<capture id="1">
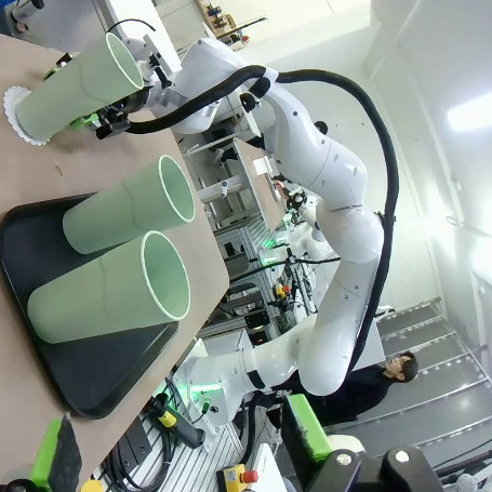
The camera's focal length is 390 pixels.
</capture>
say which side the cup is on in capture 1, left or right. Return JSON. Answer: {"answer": "left"}
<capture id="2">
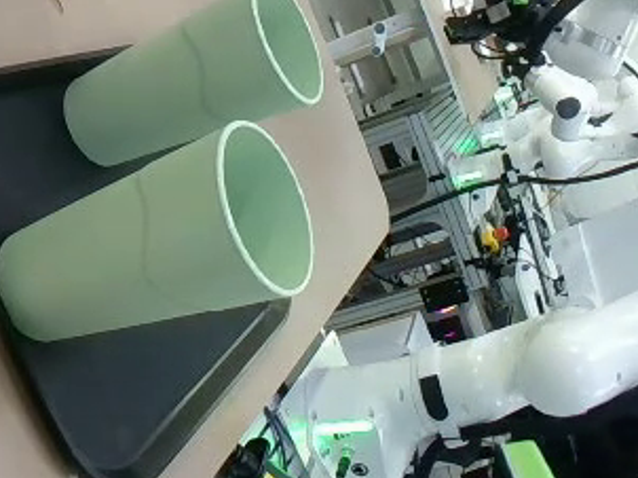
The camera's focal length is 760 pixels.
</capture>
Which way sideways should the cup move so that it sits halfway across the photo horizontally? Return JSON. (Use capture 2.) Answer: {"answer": "right"}
